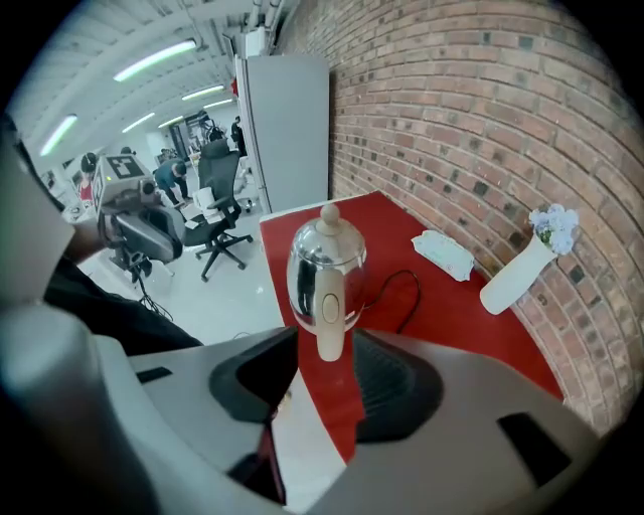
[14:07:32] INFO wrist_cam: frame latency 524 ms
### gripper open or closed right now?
Open

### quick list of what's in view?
Kettle, white packet, vase with flowers, red tabletop, brick wall, office chair, tall cabinet, people in background

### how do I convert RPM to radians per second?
Multiply the RPM by 2π/60, which is about 0.1047.

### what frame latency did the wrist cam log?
524 ms

### Determine the additional camera distance of point (333, 184) over the grey cabinet @ (287, 130). Measure in millimeters. Roughly is fine.
About 427 millimeters

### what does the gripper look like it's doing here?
Reaching for the kettle's handle

